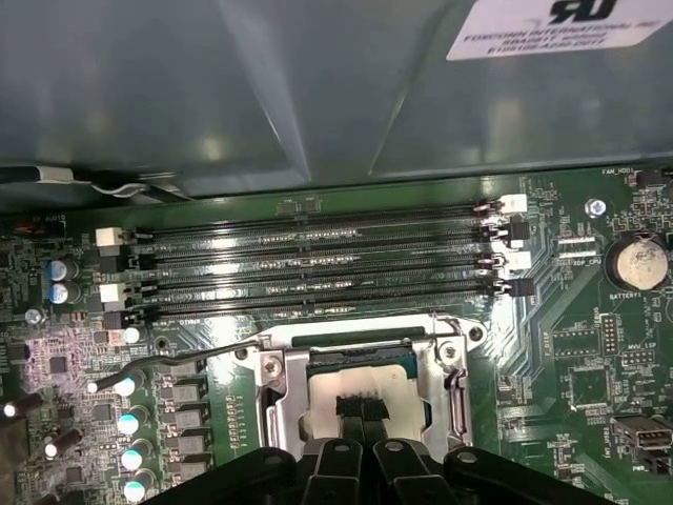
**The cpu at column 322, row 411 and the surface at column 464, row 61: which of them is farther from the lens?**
The cpu at column 322, row 411

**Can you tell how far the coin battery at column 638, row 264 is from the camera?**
162 millimetres

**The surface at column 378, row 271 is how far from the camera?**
167 millimetres

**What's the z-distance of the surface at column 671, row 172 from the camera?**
165 millimetres

